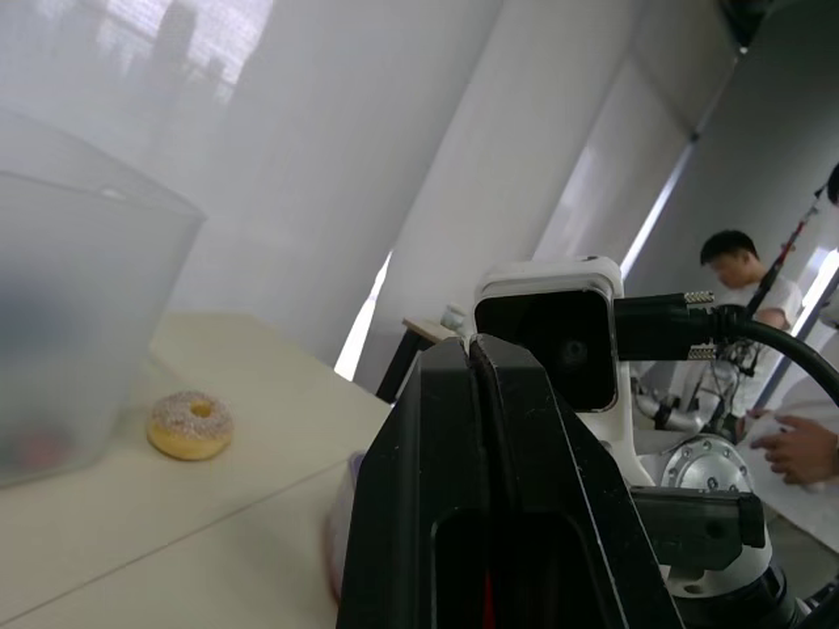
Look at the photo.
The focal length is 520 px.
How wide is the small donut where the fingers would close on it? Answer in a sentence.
It's about 7.3cm across.
